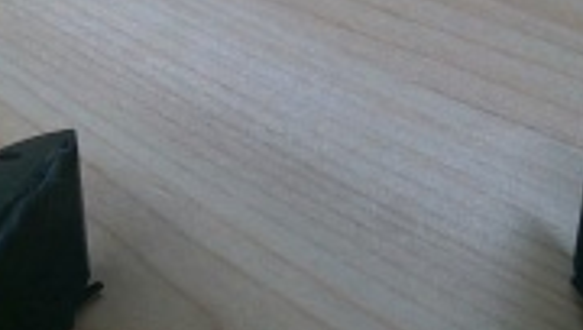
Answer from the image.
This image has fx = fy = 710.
Operator: Depth reading at the spot at pixel (98,134)?
[1] 11 cm
[2] 19 cm
Robot: [1]
Operator: How far from the camera would you say the spot at pixel (539,114) is?
[1] 21 cm
[2] 38 cm
[3] 12 cm
Robot: [3]
Operator: Estimate the distance from the camera to the spot at pixel (344,163).
[1] 6 cm
[2] 11 cm
[3] 3 cm
Robot: [2]
Operator: What's the z-distance of the spot at pixel (140,143) from the camera?
[1] 8 cm
[2] 5 cm
[3] 17 cm
[4] 11 cm
Robot: [4]
Operator: Estimate, in the real 3D scene, the distance from the spot at pixel (98,134) to the spot at pixel (529,237).
[1] 3 cm
[2] 7 cm
Robot: [2]
Operator: How far does the camera sit from the spot at pixel (335,241)?
[1] 22 cm
[2] 11 cm
Robot: [2]
Operator: What's the z-distance of the spot at pixel (529,237) from the camera?
[1] 11 cm
[2] 53 cm
[3] 18 cm
[4] 31 cm
Robot: [1]
